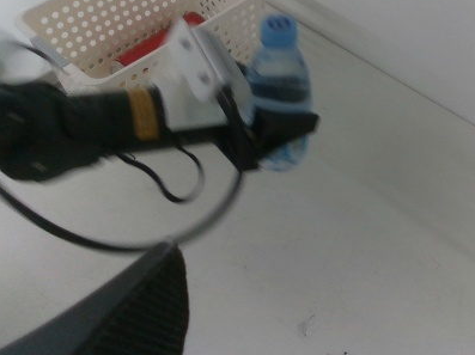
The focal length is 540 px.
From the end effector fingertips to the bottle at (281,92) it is 34.3 centimeters.
